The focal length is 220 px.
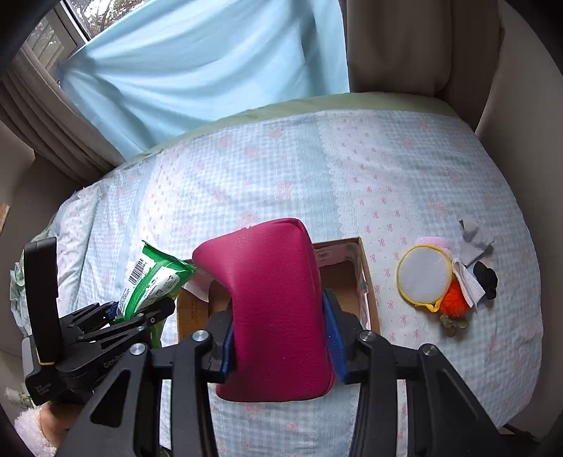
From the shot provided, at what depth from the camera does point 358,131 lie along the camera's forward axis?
1.660 ft

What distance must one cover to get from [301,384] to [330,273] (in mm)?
321

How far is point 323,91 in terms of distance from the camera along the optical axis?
78.3 centimetres

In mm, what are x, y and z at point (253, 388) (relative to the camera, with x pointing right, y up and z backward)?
(-13, -70, -83)

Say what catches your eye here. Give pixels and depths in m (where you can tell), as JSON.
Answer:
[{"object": "blue curtain", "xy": [197, 63]}, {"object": "orange fluffy ball", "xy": [455, 299], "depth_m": 0.266}, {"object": "magenta soft pouch", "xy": [274, 309], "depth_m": 0.093}, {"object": "bedspread", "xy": [316, 168], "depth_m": 0.494}]

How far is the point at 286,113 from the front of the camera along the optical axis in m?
0.598

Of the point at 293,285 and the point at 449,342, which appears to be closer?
the point at 293,285

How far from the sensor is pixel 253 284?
0.320ft

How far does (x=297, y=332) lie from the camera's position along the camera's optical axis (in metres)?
0.090

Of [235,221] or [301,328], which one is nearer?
[301,328]

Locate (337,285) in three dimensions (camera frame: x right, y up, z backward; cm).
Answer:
(10.2, -8.4, -38.1)

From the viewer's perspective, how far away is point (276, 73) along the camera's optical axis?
70.4 centimetres

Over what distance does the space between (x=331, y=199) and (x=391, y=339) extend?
313mm

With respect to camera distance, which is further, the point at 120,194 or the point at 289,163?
the point at 120,194

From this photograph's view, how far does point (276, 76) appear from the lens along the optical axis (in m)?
0.719

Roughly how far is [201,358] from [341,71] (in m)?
1.009

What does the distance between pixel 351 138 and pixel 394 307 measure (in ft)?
1.393

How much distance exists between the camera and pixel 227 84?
2.400 feet
